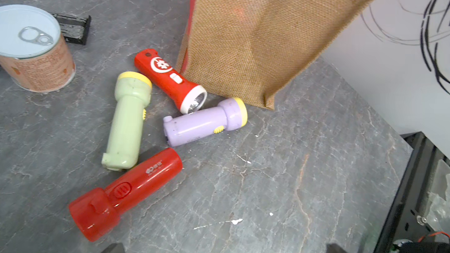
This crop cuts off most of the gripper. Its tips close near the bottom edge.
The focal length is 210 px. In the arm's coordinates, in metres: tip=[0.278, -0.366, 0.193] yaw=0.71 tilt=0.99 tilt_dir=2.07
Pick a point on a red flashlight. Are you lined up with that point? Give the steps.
Red flashlight: at (97, 210)
Spot straight below the gripper: (178, 250)
Offset right in the image ≈ -0.088 m
Offset up in the image ≈ 0.033 m
Image right, in the arm's axes = (cos(yaw), sin(yaw)) = (cos(0.71), sin(0.71)) = (0.758, 0.652)
Image up, in the arm's axes = (-sin(yaw), cos(yaw)) = (-0.652, 0.758)
Move = offset right × image right + offset up × image up = -0.088 × (0.758, 0.652) + 0.033 × (-0.652, 0.758) = (-0.088, -0.032) m
Goal = tip + move = (0.278, -0.366) + (-0.088, -0.032) = (0.190, -0.398) m
Length of the move = √((-0.088)² + (-0.032)²) = 0.094 m
Lined up (within 0.02 m)? 0.094 ≥ 0.02, so no
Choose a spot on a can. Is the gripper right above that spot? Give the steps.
Can: at (19, 32)
Spot straight below the gripper: (178, 250)
Offset right in the image ≈ -0.208 m
Offset up in the image ≈ 0.208 m
Image right, in the arm's axes = (cos(yaw), sin(yaw)) = (cos(0.71), sin(0.71)) = (0.758, 0.652)
Image up, in the arm's axes = (-sin(yaw), cos(yaw)) = (-0.652, 0.758)
Move = offset right × image right + offset up × image up = -0.208 × (0.758, 0.652) + 0.208 × (-0.652, 0.758) = (-0.293, 0.022) m
Goal = tip + move = (0.278, -0.366) + (-0.293, 0.022) = (-0.015, -0.344) m
Length of the move = √((-0.293)² + 0.022²) = 0.294 m
Lined up (within 0.02 m)? 0.294 ≥ 0.02, so no
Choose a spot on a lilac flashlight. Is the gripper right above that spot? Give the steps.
Lilac flashlight: at (192, 126)
Spot straight below the gripper: (178, 250)
Offset right in the image ≈ 0.001 m
Offset up in the image ≈ 0.140 m
Image right, in the arm's axes = (cos(yaw), sin(yaw)) = (cos(0.71), sin(0.71)) = (0.758, 0.652)
Image up, in the arm's axes = (-sin(yaw), cos(yaw)) = (-0.652, 0.758)
Move = offset right × image right + offset up × image up = 0.001 × (0.758, 0.652) + 0.140 × (-0.652, 0.758) = (-0.091, 0.107) m
Goal = tip + move = (0.278, -0.366) + (-0.091, 0.107) = (0.187, -0.259) m
Length of the move = √((-0.091)² + 0.107²) = 0.140 m
Lined up (within 0.02 m)? 0.140 ≥ 0.02, so no
